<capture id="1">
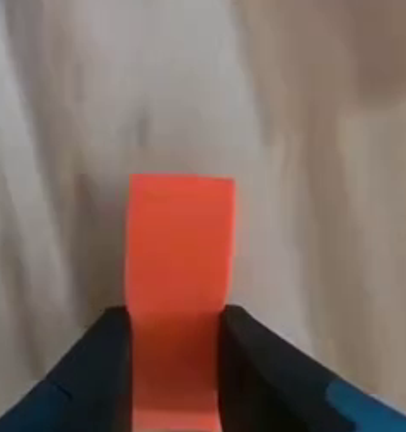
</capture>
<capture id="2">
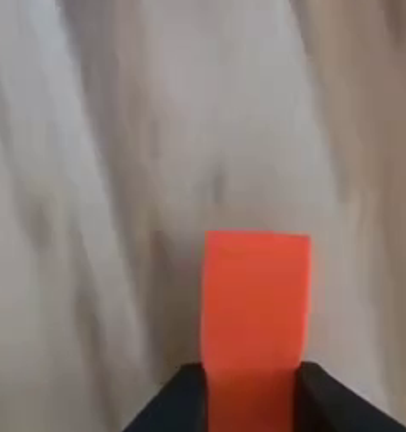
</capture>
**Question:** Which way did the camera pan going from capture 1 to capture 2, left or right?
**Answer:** left

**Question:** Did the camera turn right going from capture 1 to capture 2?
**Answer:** no

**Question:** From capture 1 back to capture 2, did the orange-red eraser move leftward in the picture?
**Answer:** no

